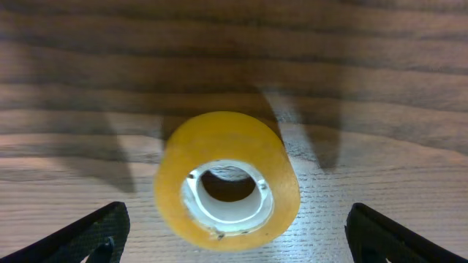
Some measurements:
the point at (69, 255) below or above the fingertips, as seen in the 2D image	below
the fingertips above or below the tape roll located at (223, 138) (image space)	below
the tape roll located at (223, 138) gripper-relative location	left by 0.003 meters, up by 0.036 meters and back by 0.003 meters
